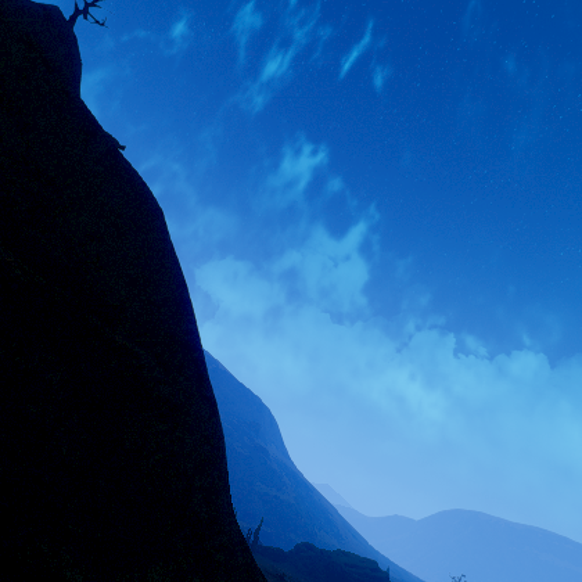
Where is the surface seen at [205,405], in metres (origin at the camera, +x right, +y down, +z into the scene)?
(-2.69, 3.41, 13.62)

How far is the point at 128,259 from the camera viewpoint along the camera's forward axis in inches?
552

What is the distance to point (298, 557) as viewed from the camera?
2459 inches

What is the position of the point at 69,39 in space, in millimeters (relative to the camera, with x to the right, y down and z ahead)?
(-11795, -13398, 21207)

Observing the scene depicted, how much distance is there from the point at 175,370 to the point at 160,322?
1992 millimetres

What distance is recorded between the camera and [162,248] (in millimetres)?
15885

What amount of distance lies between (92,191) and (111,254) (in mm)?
2370

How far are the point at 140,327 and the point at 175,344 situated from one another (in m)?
1.36

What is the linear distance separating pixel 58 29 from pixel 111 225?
1418 cm

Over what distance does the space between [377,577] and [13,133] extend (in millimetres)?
64556

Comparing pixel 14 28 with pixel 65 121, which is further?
pixel 65 121

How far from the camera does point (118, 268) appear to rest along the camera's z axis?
13.5 meters

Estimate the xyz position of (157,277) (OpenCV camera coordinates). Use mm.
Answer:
(-4771, -513, 15094)

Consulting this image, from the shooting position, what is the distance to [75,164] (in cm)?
1369

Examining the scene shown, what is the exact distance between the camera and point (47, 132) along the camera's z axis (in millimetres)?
12494

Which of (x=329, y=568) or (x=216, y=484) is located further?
(x=329, y=568)

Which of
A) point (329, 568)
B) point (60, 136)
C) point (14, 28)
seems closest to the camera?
point (14, 28)

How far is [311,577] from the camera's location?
191ft

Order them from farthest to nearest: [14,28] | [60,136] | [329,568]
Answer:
[329,568] → [60,136] → [14,28]

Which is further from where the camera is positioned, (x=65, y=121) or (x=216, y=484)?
(x=65, y=121)

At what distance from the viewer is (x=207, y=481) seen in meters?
11.9

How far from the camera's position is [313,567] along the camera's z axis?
59.5 meters

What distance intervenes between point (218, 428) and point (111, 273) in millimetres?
5796
